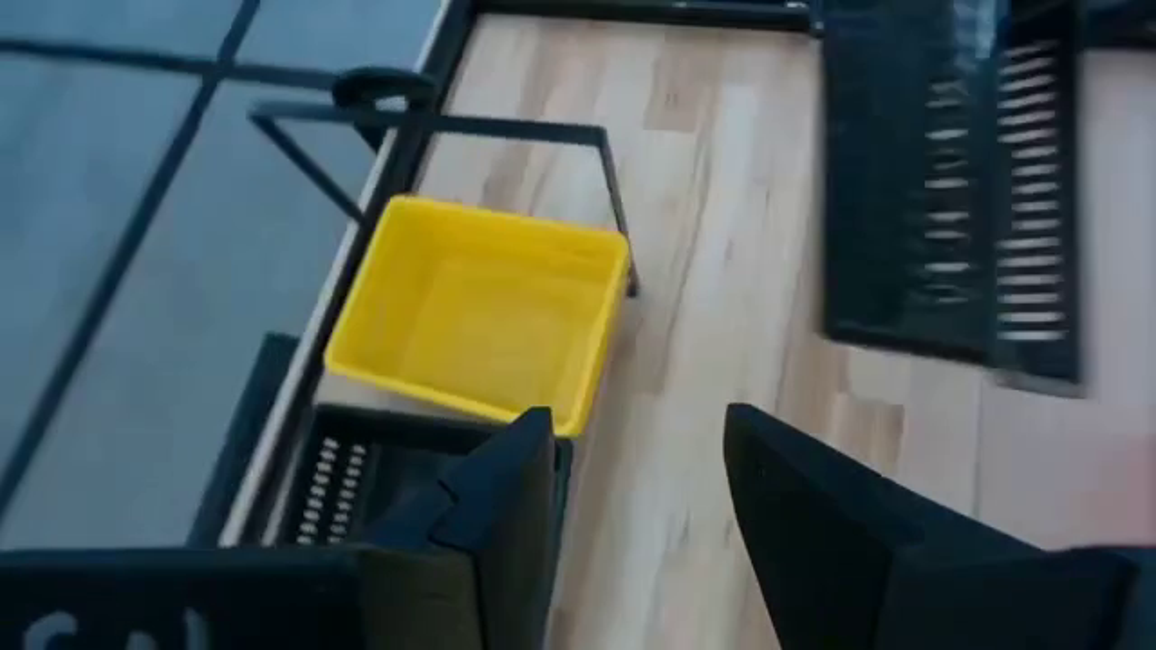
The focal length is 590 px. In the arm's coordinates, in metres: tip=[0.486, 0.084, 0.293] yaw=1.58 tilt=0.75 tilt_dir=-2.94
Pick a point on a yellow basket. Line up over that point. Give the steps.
Yellow basket: at (479, 313)
Going straight down, the gripper lands at: (681, 527)
Offset right in the picture ≈ -0.125 m
Offset up in the picture ≈ 0.135 m
Picture right, in the arm's axes = (cos(yaw), sin(yaw)) = (cos(1.58), sin(1.58)) = (-0.009, 1.000)
Picture up, in the arm's axes = (-sin(yaw), cos(yaw)) = (-1.000, -0.009)
Move = offset right × picture right + offset up × picture up = -0.125 × (-0.009, 1.000) + 0.135 × (-1.000, -0.009) = (-0.134, -0.126) m
Goal = tip + move = (0.486, 0.084) + (-0.134, -0.126) = (0.352, -0.042) m
Length of the move = √((-0.134)² + (-0.126)²) = 0.184 m
Already lined up (within 0.02 m)? 0.184 ≥ 0.02, so no
